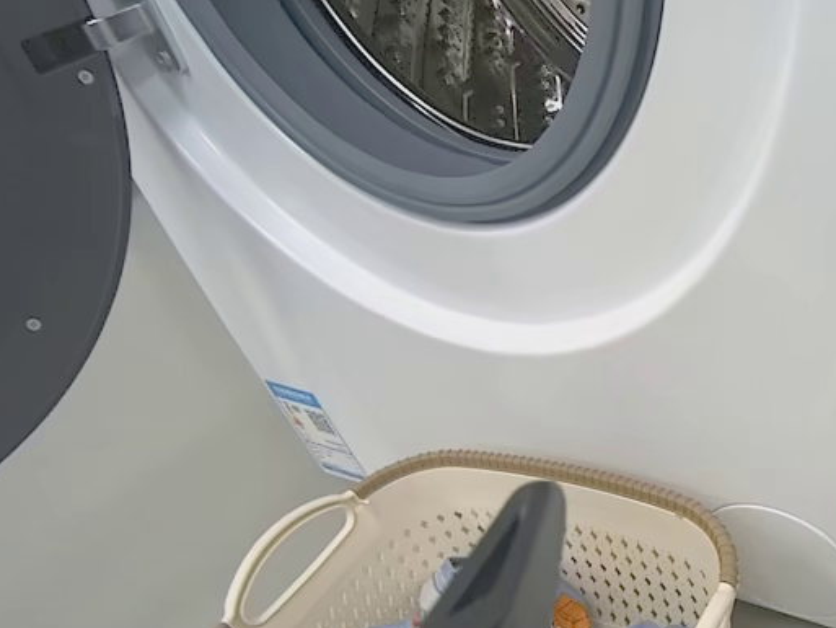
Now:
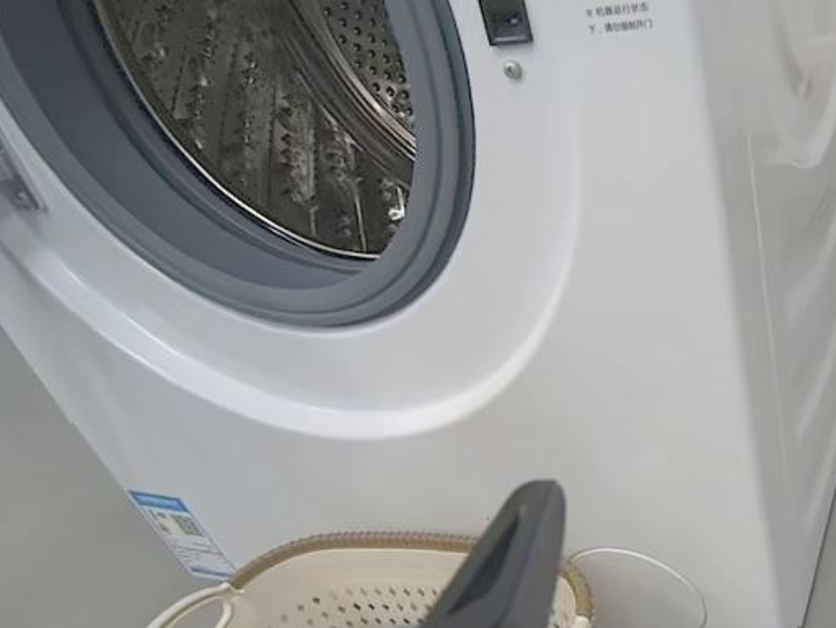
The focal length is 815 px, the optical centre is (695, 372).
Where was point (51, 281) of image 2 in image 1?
[191, 152]
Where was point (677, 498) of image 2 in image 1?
out of view
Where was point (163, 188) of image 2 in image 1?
[310, 55]
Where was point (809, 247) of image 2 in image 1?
out of view
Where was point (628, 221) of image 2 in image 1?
out of view
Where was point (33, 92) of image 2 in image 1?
out of view
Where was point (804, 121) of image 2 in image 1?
out of view
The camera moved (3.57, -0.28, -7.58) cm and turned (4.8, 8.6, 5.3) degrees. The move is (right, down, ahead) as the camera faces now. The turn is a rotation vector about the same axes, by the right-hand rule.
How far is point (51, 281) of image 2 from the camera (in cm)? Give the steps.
In image 1: (191, 152)
Lens distortion: too large to triangulate
Depth: about 54.8 cm
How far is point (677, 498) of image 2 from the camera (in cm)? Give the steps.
In image 1: out of view, so can't triangulate
Depth: about 49.4 cm
